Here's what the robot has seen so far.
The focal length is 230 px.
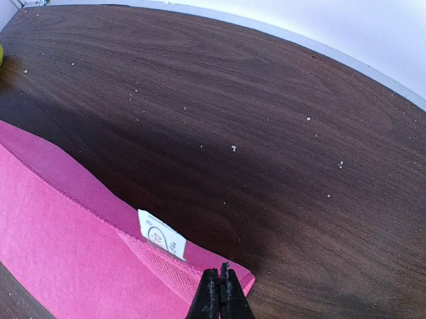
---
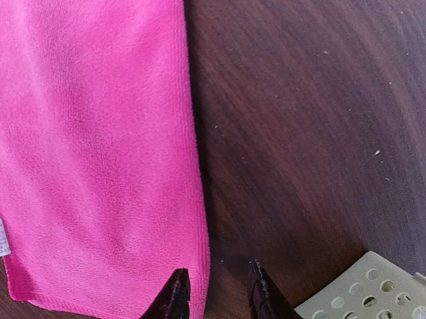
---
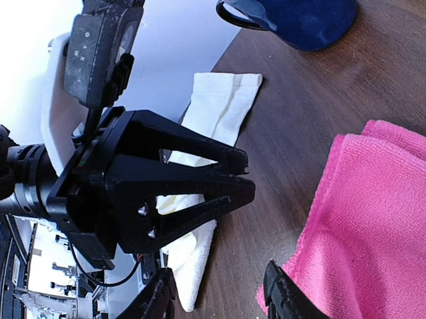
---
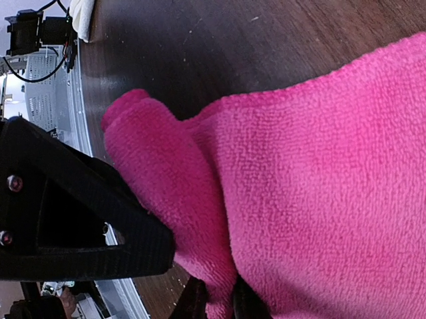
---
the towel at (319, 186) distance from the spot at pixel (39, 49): 21 inches
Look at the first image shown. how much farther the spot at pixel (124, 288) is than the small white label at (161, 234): 3 inches
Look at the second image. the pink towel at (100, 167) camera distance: 4 inches
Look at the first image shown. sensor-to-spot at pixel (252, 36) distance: 10 inches
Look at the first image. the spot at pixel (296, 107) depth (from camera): 9 inches
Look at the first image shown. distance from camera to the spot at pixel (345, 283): 7 inches
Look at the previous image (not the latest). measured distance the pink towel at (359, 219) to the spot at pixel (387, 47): 5 inches
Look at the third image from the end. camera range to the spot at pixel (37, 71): 3 inches
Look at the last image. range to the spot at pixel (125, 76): 6 inches
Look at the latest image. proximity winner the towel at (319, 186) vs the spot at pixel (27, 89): the towel at (319, 186)
